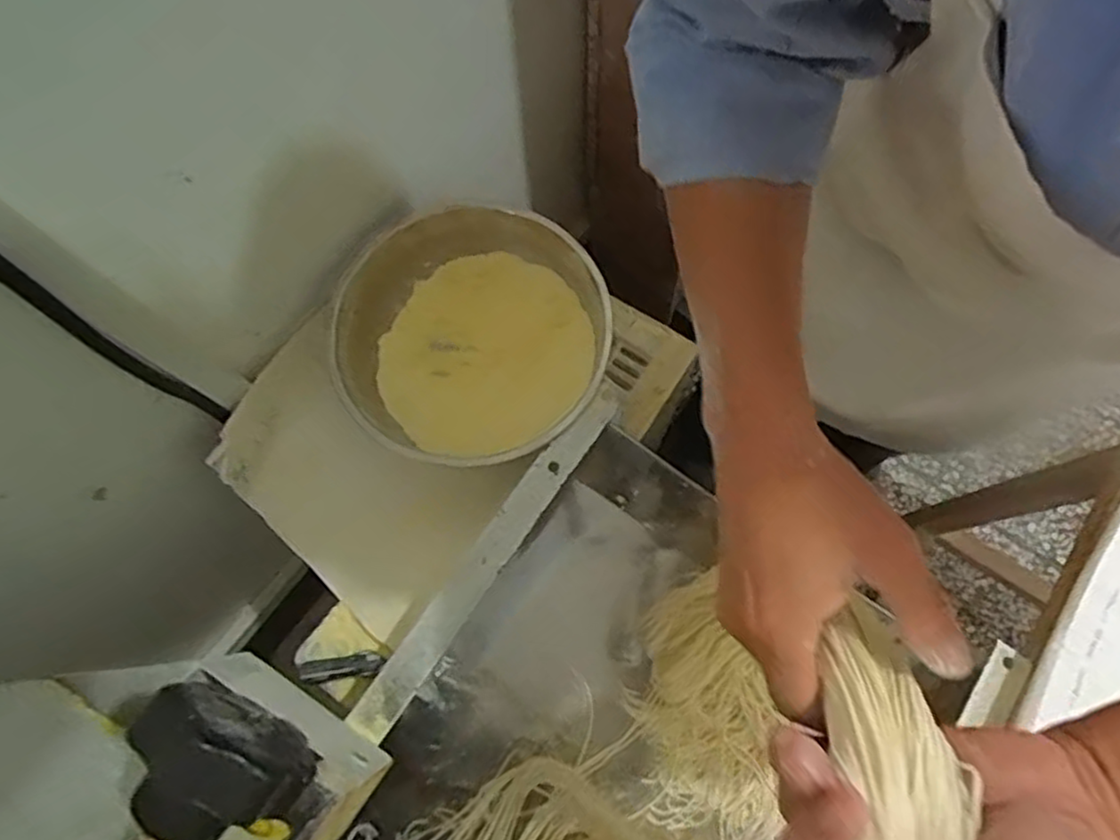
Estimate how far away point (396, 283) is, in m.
0.608
